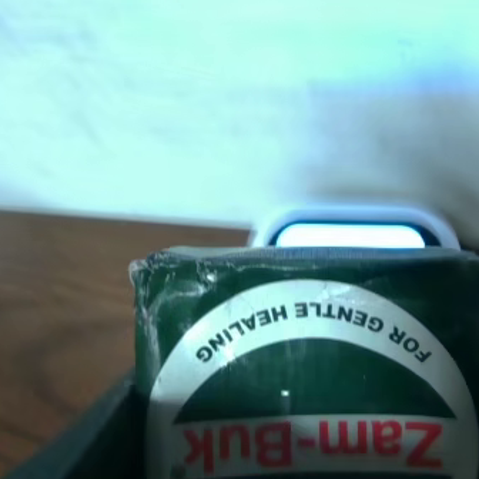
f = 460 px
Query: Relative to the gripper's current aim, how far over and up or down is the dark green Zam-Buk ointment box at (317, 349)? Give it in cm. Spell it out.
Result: Zero centimetres right, then three centimetres up.
